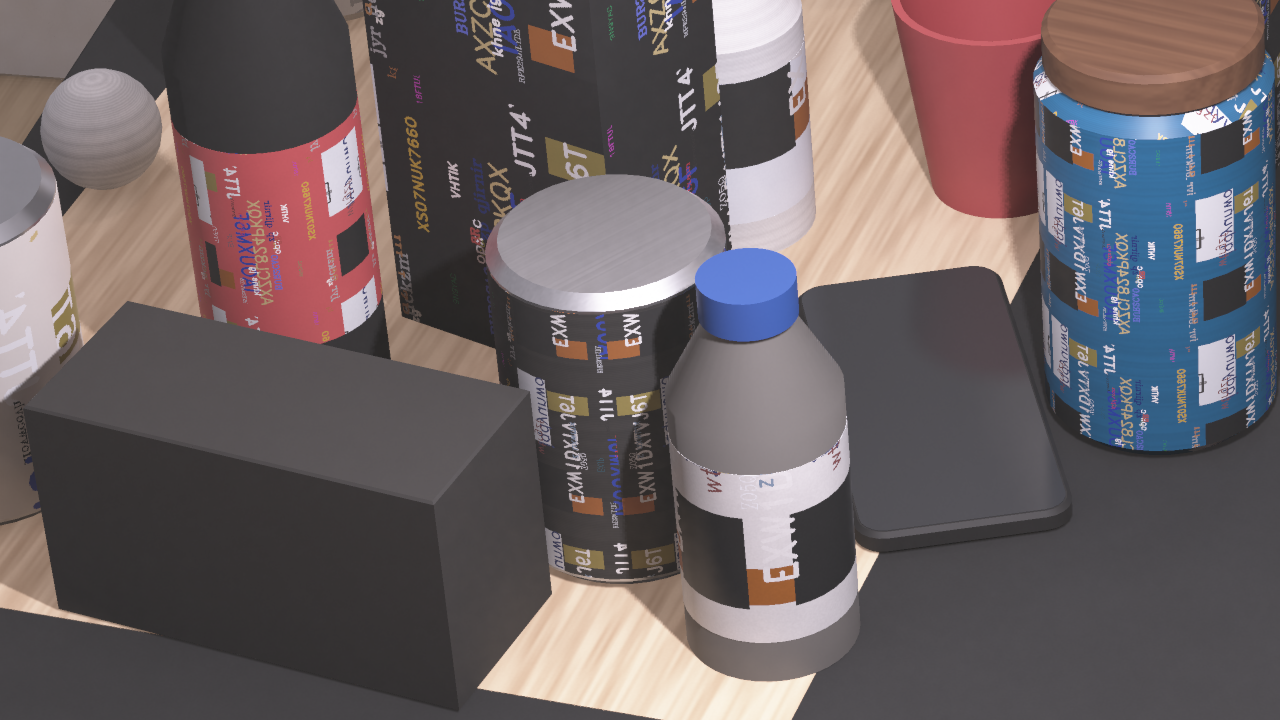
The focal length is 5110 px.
The z-distance from the camera to the can at (601,358) is 1.5 metres.
The camera depth at the bottle at (761,478) is 1.5 metres.
The cup at (975,98) has a depth from the camera of 1.7 metres.
From the look of it, the box at (292,502) is 1.5 metres from the camera.
